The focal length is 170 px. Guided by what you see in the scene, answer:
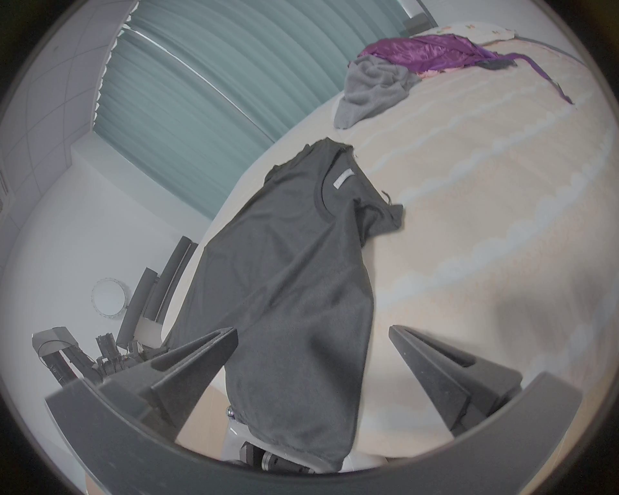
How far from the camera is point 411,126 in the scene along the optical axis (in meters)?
0.18

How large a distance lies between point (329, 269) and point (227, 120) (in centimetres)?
192.9

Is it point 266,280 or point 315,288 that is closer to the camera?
point 315,288

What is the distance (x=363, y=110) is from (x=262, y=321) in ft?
1.33

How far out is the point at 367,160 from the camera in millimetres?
204

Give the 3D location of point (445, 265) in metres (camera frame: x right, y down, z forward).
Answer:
(0.087, 0.011, 0.089)

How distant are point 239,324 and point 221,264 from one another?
0.22m

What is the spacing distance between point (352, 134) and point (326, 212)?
21.3cm

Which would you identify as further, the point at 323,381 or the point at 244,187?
the point at 244,187

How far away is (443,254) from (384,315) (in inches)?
2.24

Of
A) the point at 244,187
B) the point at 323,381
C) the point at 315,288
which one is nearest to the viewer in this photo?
the point at 323,381

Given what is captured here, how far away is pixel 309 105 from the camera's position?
48.23 inches

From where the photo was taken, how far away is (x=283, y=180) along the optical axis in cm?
37.2

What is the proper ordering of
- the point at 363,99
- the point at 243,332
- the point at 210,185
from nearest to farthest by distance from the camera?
the point at 243,332 < the point at 363,99 < the point at 210,185

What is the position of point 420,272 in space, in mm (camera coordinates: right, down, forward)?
(74, 16, 98)

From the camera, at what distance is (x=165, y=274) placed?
1.70 m

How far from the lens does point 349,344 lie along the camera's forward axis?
0.10 m

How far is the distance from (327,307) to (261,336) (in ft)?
0.26

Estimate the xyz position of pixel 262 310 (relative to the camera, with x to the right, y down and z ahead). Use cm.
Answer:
(-5.2, 6.9, 17.5)

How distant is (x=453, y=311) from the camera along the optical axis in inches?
2.87

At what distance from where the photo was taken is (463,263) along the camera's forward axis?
8.1 cm

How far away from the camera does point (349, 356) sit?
0.09 meters

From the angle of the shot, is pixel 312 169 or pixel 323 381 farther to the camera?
pixel 312 169
